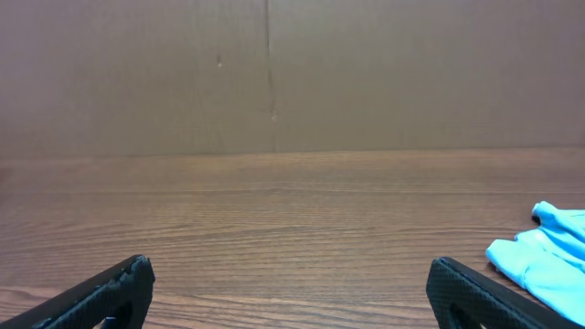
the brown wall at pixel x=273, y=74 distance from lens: 57.6 cm.
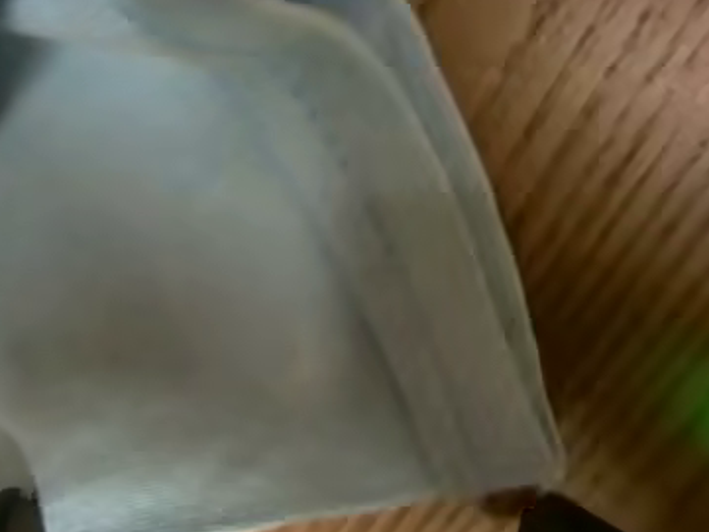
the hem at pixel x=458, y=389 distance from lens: 8.8 cm.
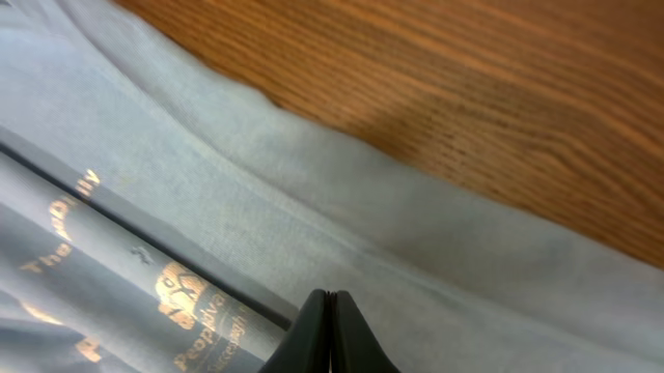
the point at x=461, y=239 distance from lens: 13.6 cm.
